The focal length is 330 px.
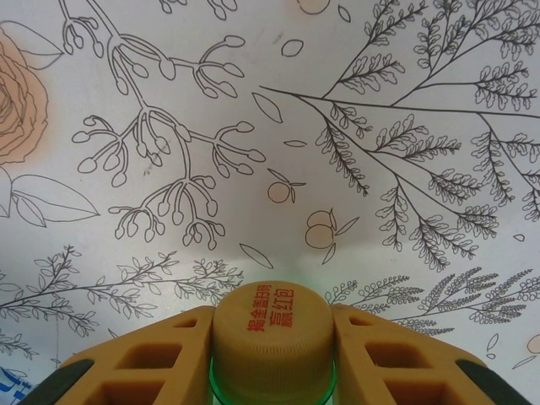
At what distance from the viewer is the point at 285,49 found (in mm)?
91

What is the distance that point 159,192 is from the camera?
102 millimetres

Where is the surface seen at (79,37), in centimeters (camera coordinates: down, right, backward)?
(-4.4, -5.1, -8.8)

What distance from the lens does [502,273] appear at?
117mm

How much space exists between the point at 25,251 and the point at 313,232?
93 mm

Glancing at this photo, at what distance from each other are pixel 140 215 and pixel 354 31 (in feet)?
0.27

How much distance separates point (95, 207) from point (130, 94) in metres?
0.04

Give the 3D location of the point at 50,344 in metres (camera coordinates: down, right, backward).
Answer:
(0.051, -0.079, -0.118)

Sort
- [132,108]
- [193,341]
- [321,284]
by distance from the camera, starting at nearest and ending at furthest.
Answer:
[193,341]
[132,108]
[321,284]

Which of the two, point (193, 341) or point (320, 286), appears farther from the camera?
point (320, 286)

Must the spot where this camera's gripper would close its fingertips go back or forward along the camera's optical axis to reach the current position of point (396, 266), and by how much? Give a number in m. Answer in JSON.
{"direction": "forward", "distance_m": 0.021}

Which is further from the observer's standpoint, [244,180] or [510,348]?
[510,348]

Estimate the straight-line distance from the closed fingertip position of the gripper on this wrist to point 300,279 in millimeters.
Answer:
24

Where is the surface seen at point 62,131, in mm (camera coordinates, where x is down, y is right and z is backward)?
(-20, -60, -95)

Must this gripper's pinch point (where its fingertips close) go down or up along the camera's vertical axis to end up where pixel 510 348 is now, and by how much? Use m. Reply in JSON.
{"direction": "down", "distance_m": 0.023}

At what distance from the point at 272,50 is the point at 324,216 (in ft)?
0.17

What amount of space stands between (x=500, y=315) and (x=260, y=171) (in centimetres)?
10.5

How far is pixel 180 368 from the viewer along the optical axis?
6.3cm

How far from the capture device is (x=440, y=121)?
3.91 inches

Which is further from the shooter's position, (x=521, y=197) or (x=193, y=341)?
(x=521, y=197)

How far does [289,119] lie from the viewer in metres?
0.10

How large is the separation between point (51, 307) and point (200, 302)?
2.01 inches

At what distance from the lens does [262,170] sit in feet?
0.33

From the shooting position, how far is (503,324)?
0.407 feet

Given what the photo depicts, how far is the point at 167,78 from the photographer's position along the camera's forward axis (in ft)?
0.30

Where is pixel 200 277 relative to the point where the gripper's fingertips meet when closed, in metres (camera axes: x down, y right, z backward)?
(-0.009, -0.024, -0.018)

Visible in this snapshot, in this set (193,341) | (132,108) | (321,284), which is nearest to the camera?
(193,341)
